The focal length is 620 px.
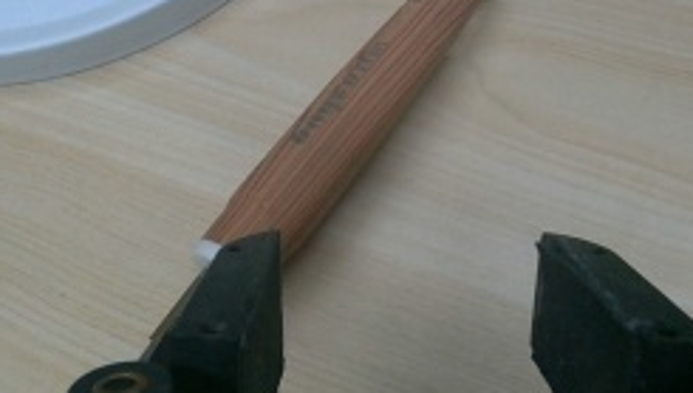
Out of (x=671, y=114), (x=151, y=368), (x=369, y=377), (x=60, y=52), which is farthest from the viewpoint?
(x=60, y=52)

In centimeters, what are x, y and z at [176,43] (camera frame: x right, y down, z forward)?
(-5.3, -4.8, 19.7)

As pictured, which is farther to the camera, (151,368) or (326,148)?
(326,148)

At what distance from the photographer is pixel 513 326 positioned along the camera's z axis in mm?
142

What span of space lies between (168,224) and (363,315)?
5.9cm

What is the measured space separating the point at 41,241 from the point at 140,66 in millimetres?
62

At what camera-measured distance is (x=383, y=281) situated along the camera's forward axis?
151 millimetres

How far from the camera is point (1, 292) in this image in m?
0.162

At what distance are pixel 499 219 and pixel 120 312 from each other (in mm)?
99

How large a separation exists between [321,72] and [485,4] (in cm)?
5.5

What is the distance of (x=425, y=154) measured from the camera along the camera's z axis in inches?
6.59

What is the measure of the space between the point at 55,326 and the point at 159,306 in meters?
0.028

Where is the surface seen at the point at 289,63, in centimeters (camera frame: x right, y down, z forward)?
(-1.7, -4.0, 18.8)

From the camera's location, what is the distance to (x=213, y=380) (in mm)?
69

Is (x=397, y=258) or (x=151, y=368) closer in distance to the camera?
(x=151, y=368)

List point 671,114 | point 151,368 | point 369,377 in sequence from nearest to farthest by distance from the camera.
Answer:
point 151,368
point 369,377
point 671,114

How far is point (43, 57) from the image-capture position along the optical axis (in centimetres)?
19.0

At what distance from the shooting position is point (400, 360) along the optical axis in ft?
0.463

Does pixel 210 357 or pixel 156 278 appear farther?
pixel 156 278

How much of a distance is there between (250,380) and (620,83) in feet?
0.468

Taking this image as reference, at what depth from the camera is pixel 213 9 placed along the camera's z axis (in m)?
0.201

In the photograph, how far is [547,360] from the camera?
0.092 m

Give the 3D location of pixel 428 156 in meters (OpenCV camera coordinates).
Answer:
(0.022, -0.010, 0.167)
